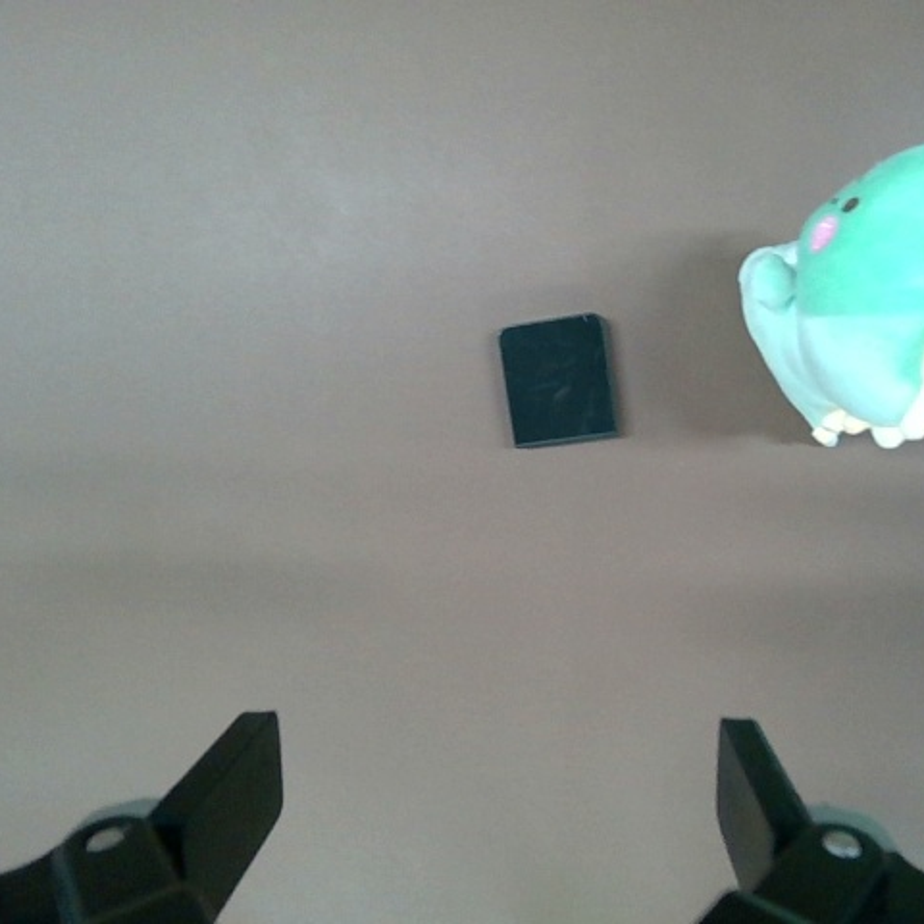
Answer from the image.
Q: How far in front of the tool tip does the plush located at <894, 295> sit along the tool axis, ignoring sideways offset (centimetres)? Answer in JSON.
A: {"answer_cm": 17.0}
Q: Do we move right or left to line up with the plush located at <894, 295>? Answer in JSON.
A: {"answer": "right"}
